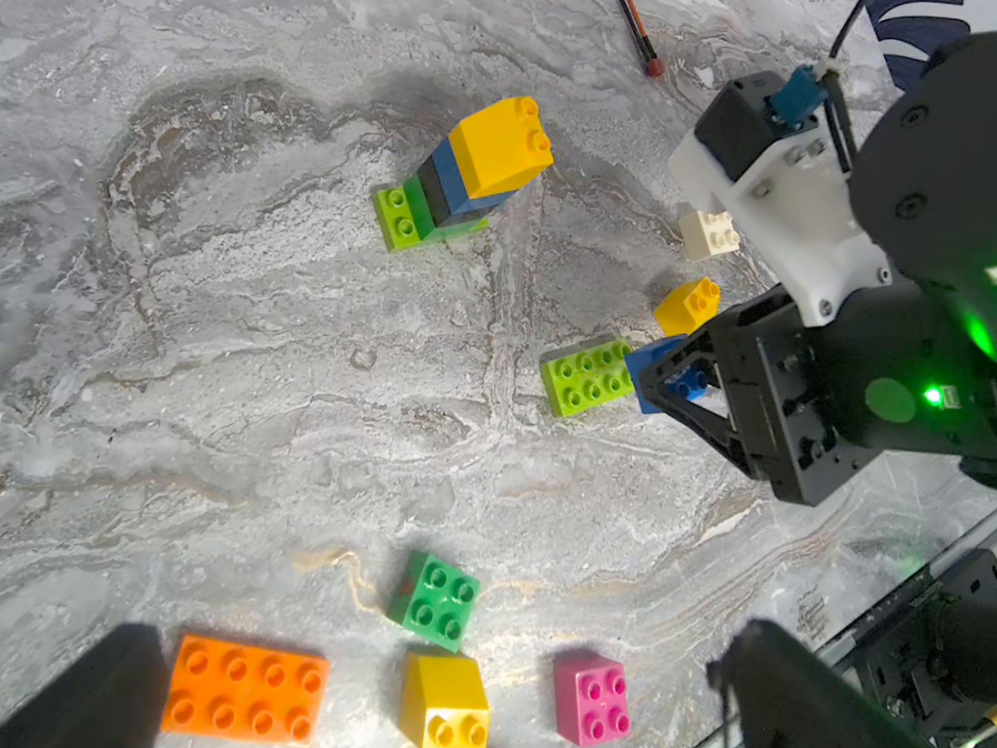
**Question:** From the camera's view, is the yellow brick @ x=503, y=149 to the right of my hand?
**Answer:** Yes.

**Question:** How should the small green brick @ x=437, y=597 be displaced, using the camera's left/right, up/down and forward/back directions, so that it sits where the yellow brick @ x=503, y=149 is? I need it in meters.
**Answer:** right by 0.030, up by 0.197, back by 0.015

